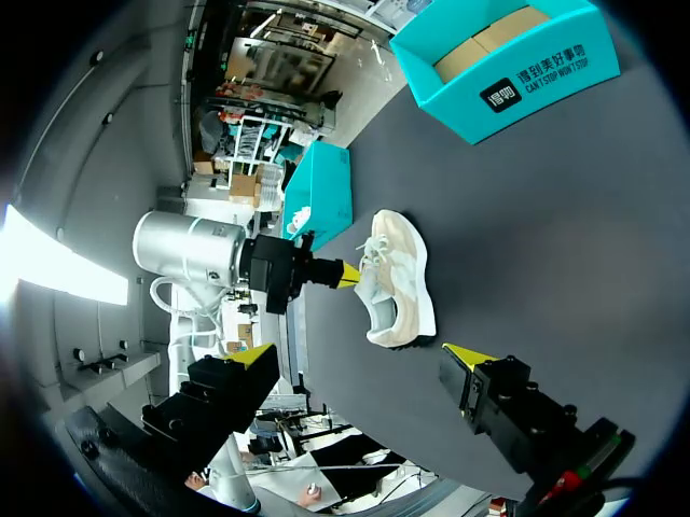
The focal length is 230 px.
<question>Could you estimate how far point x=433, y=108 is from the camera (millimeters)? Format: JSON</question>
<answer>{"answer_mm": 257}</answer>
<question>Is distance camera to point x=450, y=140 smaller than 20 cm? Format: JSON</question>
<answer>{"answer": false}</answer>
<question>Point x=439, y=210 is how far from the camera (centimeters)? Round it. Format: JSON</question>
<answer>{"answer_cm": 41}</answer>
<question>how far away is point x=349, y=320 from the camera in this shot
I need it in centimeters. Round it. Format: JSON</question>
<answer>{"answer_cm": 67}</answer>
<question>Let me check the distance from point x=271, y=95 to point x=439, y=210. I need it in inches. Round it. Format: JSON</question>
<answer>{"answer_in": 140}</answer>
